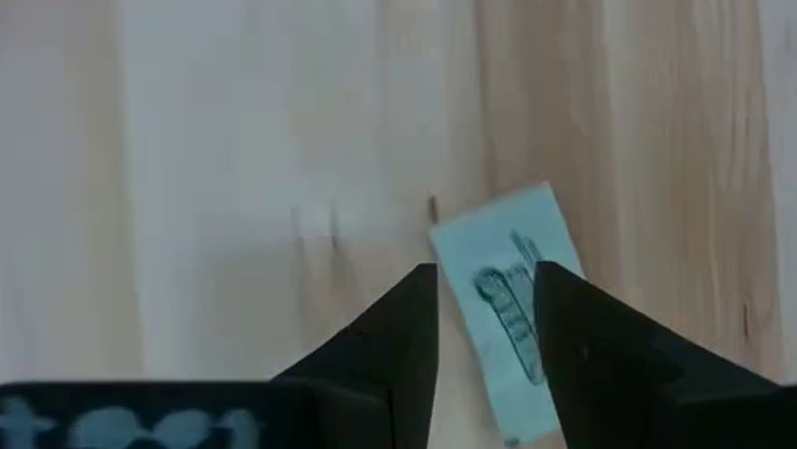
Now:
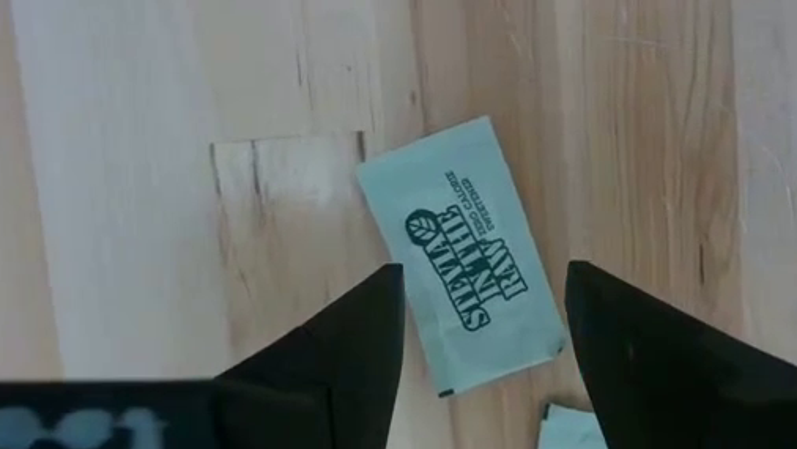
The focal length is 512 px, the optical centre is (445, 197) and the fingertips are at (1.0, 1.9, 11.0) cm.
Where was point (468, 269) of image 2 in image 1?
[533, 325]
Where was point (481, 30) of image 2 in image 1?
[542, 106]
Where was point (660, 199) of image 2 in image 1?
[706, 260]
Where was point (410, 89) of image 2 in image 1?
[478, 157]
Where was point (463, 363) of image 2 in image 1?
[528, 415]
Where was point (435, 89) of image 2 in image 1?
[501, 159]
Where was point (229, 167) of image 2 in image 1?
[310, 225]
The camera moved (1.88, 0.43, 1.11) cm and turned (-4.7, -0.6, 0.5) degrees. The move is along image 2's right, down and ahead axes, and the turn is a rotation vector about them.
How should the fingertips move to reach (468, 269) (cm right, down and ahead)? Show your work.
In image 1: (533, 325)
Lens distortion: small
With the camera's turn undone = (533, 325) rotated by (4.7, 0.6, -0.5) degrees = (538, 281)
Shift in x = 538 − 468 = 70 px
Pixels from centre = 538 − 445 = 93 px
Depth = (focal length × move right − pixels from centre × move ahead) / shift = (512 × 1.88 − 93 × 1.11) / 70 = (962.56 − 103.23) / 70 = 859.33 / 70 = 12.3 cm
Right of the camera = (x − centre x) × depth / focal length = (468 − 445) × 12.3 / 512 = 0.6 cm
Down from the camera = (y − centre y) × depth / focal length = (269 − 197) × 12.3 / 512 = 1.7 cm
From the fingertips = (right, down, depth) − fingertips = (0.6, 1.7, 12.3) − (1.0, 1.9, 11.0) = (-0.4, -0.2, 1.3) cm
Between the fingers? maybe
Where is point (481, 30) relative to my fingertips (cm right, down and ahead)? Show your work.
In image 1: (542, 106)
Lens distortion: small
With the camera's turn undone = (542, 106) rotated by (4.7, 0.6, -0.5) degrees = (548, 61)
Shift in x = 548 − 481 = 67 px
Pixels from centre = 548 − 445 = 103 px
Depth = (focal length × move right − pixels from centre × move ahead) / shift = (512 × 1.88 − 103 × 1.11) / 67 = (962.56 − 114.33) / 67 = 848.23 / 67 = 12.7 cm
Right of the camera = (x − centre x) × depth / focal length = (481 − 445) × 12.7 / 512 = 0.9 cm
Down from the camera = (y − centre y) × depth / focal length = (30 − 197) × 12.7 / 512 = -4.1 cm
From the fingertips = (right, down, depth) − fingertips = (0.9, -4.1, 12.7) − (1.0, 1.9, 11.0) = (-0.1, -6.0, 1.7) cm
Between the fingers? no
